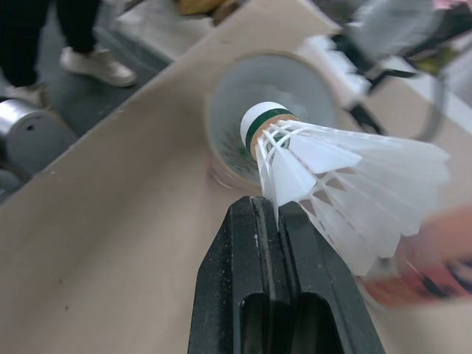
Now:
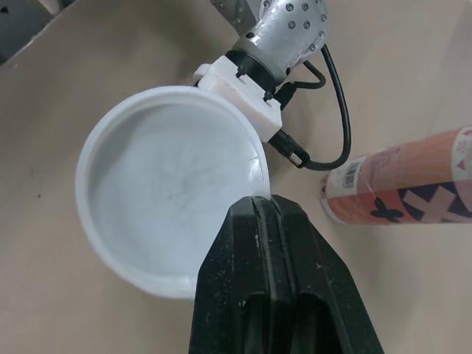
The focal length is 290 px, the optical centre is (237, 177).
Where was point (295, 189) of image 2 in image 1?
hidden
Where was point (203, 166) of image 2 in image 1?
hidden
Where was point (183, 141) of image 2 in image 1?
hidden
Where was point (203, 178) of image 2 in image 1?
hidden
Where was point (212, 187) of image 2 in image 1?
hidden
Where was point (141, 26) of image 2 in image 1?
[160, 130]
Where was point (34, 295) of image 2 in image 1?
out of view
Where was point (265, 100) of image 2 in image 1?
moved
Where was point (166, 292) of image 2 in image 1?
out of view
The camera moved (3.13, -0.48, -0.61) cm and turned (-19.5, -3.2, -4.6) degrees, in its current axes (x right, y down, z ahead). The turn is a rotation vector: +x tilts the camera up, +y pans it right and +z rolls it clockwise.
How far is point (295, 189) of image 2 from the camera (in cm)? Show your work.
Match in image 1: hidden, so can't triangulate
Depth by eye ≈ 28.4 cm
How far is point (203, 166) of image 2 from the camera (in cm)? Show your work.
Match in image 1: hidden, so can't triangulate
Depth by eye ≈ 10.8 cm
